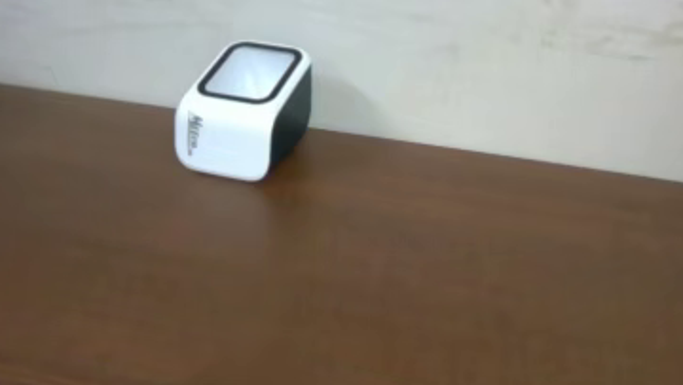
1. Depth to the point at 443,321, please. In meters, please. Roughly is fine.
0.39 meters.
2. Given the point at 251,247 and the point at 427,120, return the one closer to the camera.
The point at 251,247.
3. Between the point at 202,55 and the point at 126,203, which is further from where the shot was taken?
The point at 202,55.
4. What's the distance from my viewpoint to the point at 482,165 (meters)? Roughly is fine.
0.59 meters.
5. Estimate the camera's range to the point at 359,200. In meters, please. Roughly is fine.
0.53 meters.
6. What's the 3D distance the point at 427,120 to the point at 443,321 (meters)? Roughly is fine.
0.29 meters.
